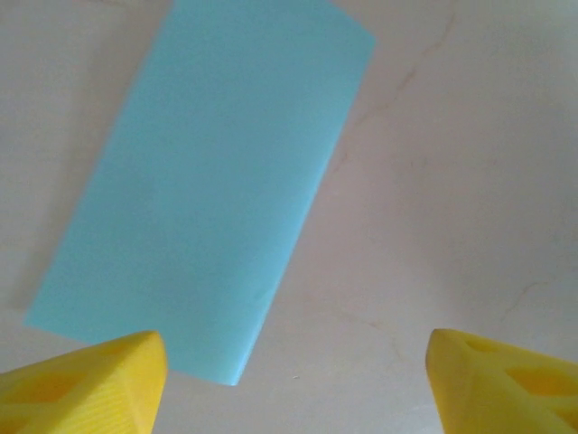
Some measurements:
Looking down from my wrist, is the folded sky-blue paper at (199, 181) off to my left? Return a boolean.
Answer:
True
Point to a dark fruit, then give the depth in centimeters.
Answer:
This photo doesn't show any dark fruit.
